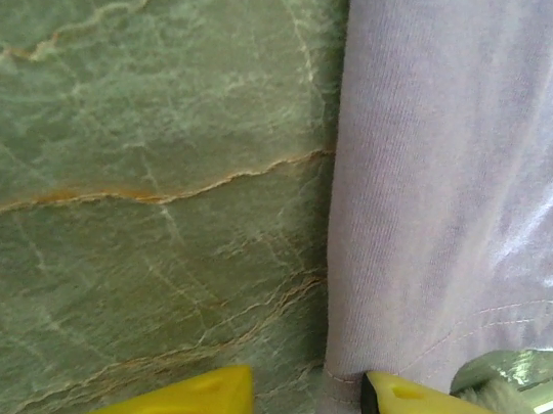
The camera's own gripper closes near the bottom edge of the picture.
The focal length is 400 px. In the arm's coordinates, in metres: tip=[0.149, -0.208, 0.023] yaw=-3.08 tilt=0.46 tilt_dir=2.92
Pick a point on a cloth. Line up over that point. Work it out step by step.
Cloth: at (483, 192)
Spot straight below the gripper: (282, 350)
Error right in the picture ≈ 0.055 m
Error up in the picture ≈ 0.034 m
Picture right, in the arm's axes = (cos(yaw), sin(yaw)) = (cos(-3.08), sin(-3.08)) = (-0.998, -0.062)
Picture up, in the arm's axes = (-sin(yaw), cos(yaw)) = (0.062, -0.998)
Move = error right · picture right + error up · picture up = 0.055 · (-0.998, -0.062) + 0.034 · (0.062, -0.998) = (-0.053, -0.037) m
Goal = tip + move = (0.149, -0.208) + (-0.053, -0.037) = (0.096, -0.245) m
Length of the move = √((-0.053)² + (-0.037)²) = 0.065 m
Lined up to begin with (within 0.02 m)? 0.065 ≥ 0.02, so no
